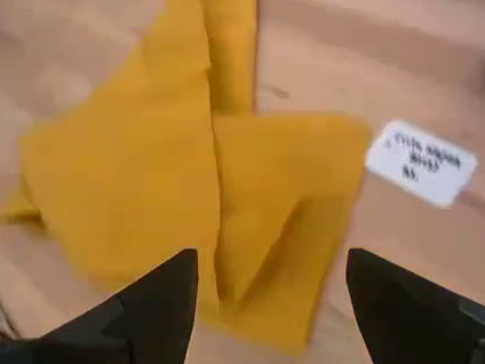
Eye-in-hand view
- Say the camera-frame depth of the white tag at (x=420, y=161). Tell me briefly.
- Roughly 0.198 metres from the viewpoint.
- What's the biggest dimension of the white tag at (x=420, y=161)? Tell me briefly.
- That's around 0.052 metres.
